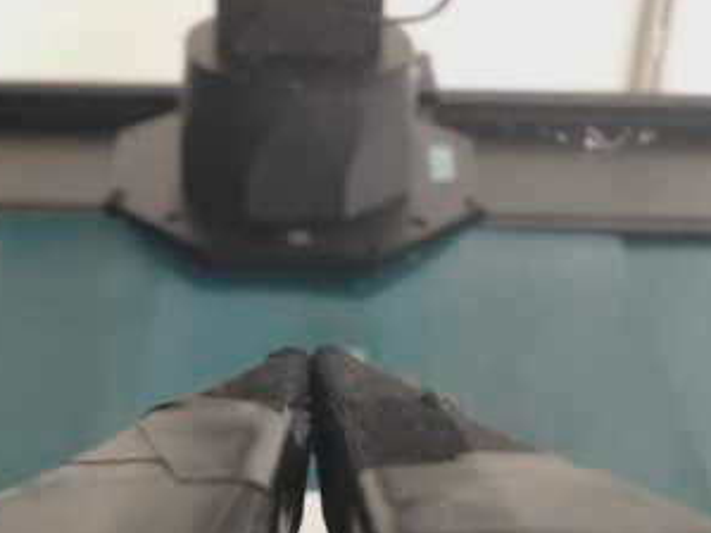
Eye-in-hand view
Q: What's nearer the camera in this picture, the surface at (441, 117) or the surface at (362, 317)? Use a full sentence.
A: Out of the surface at (441, 117) and the surface at (362, 317), closest to the camera is the surface at (362, 317).
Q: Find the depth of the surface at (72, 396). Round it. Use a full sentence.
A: Along the camera's viewing axis, the surface at (72, 396) is 61 cm out.
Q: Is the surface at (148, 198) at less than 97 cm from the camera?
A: Yes.
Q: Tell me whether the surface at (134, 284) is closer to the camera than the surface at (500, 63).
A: Yes.
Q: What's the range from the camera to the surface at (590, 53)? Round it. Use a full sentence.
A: Looking through the camera, the surface at (590, 53) is about 128 cm away.
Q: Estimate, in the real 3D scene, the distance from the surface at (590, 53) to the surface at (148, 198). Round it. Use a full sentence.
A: As the crow flies, the surface at (590, 53) to the surface at (148, 198) is 63 cm.
